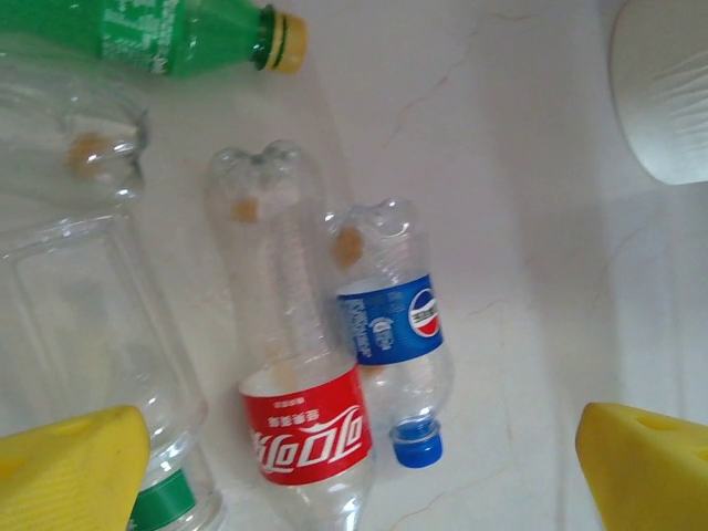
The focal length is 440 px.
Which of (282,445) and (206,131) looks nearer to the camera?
(282,445)

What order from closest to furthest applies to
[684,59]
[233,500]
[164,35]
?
[164,35]
[233,500]
[684,59]

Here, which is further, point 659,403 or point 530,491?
point 659,403

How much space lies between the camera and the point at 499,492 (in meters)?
0.343

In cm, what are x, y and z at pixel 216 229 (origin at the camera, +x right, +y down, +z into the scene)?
(-7.7, -2.0, 24.1)

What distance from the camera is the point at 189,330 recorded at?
232 millimetres

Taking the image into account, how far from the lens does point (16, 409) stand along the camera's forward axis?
19.3cm

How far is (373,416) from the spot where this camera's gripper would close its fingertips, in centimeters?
17.4

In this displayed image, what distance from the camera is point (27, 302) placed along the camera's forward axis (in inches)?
7.74

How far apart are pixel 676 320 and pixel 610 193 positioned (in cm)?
18.6

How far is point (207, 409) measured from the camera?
0.769 ft

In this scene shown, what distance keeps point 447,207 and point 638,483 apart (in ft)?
0.871

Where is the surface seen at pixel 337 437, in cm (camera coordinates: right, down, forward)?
(-0.8, 8.3, 20.8)

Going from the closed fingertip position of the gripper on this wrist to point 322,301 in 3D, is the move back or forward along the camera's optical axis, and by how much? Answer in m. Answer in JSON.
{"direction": "forward", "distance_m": 0.141}

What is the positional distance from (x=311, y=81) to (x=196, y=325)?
16.5 cm

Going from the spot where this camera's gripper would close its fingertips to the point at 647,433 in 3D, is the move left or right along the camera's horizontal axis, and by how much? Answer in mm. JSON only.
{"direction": "right", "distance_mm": 50}

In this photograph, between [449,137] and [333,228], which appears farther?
[449,137]

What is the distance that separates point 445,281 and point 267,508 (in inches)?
7.44

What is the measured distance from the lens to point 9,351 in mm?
193

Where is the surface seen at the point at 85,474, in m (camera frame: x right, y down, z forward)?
(-0.046, 0.036, 0.074)

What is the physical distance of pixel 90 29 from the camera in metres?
0.177

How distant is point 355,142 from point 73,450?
9.79 inches

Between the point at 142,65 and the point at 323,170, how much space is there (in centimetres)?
11.5

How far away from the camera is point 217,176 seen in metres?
0.239

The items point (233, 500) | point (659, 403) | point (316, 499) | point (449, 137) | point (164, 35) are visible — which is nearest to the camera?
point (164, 35)

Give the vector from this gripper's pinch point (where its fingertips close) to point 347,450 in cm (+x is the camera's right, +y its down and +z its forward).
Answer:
(-0.5, 5.5, 11.7)

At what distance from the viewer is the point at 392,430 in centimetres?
26.5
